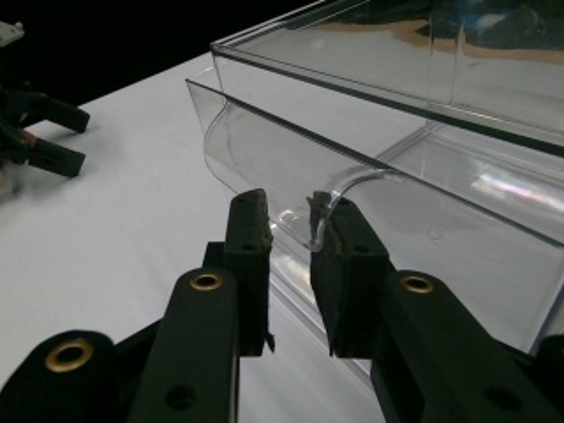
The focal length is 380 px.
From the camera, how far is pixel [120, 233], in millimeters? Just the number.

260

Estimate the distance between the camera and pixel [16, 171]. Report lengths in millimeters. Just the number.

360

Of pixel [252, 344] and pixel [106, 300], which one is farther from the camera?

pixel [106, 300]

I want the one farther from the camera, pixel [268, 393] or pixel [242, 238].

pixel [268, 393]

